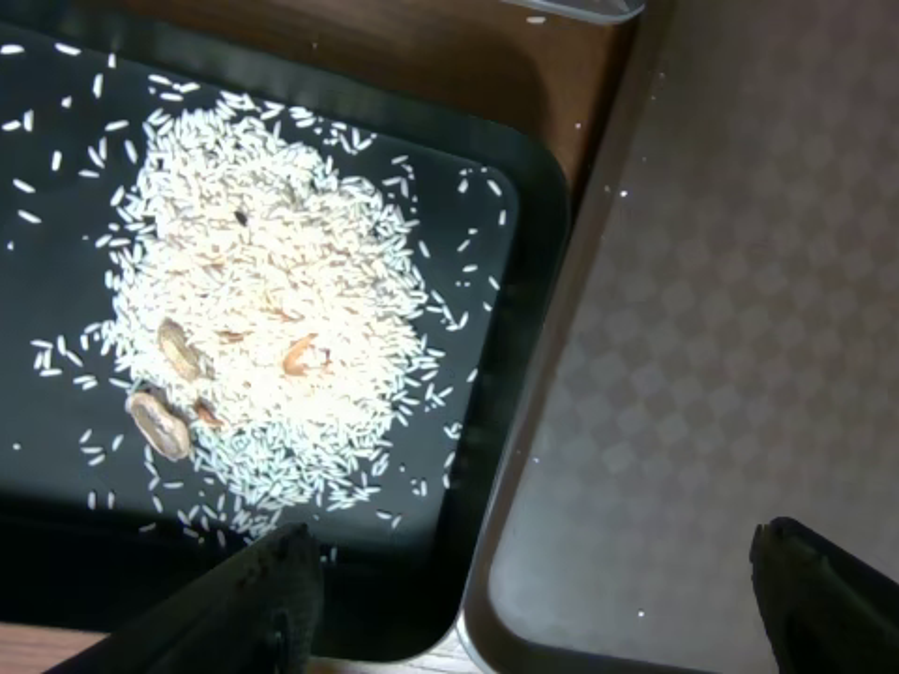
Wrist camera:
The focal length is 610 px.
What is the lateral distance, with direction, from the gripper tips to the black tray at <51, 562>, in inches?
7 in to the left

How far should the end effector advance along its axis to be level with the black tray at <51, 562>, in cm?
8 cm

